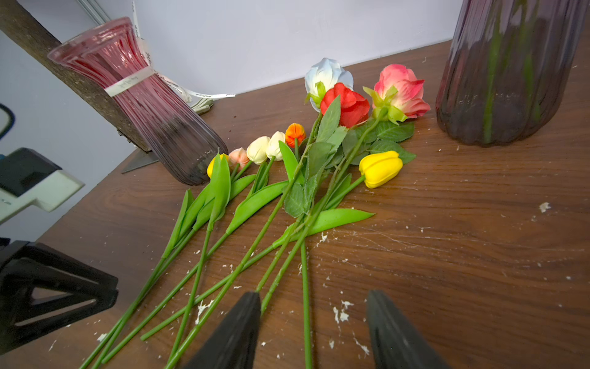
Check whether the yellow tulip at (379, 167) measures more than 2 cm from side to side.
Yes.
What's farther from the viewpoint: the orange tulip at (296, 131) or the leafy rose stem at (234, 274)?
orange tulip
